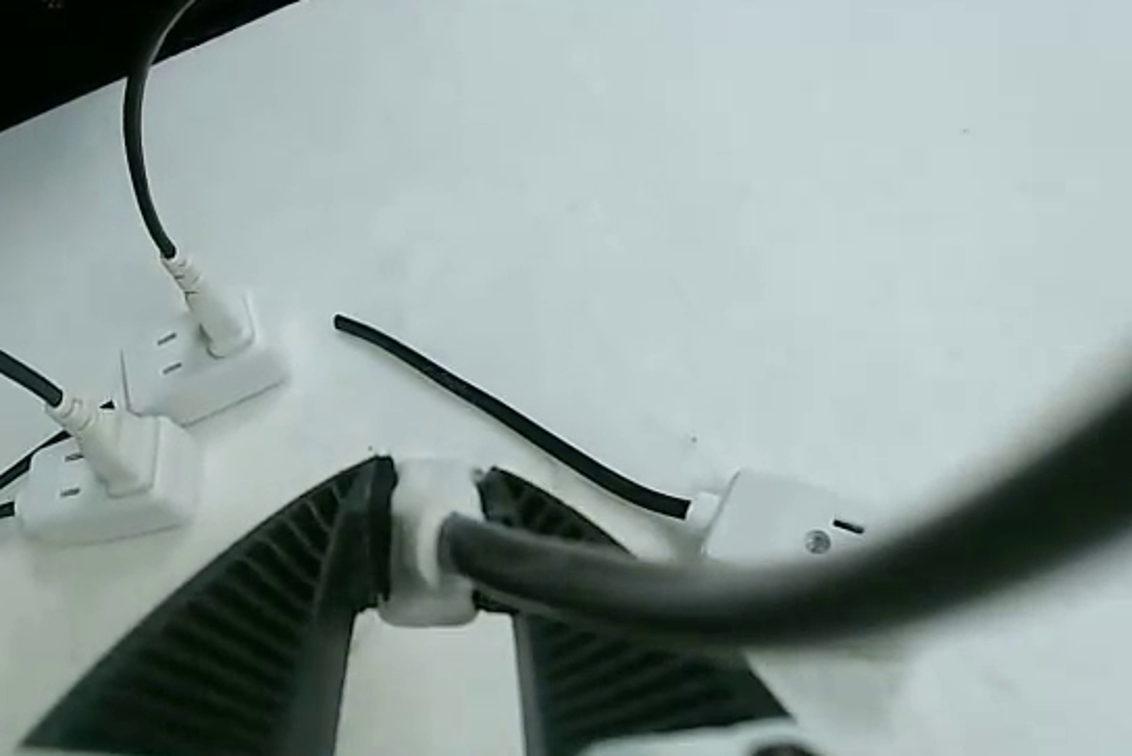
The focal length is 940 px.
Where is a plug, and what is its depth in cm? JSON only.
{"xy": [125, 471], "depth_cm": 26.2}
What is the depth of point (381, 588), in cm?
12.6
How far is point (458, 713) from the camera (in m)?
0.233
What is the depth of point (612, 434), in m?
0.258
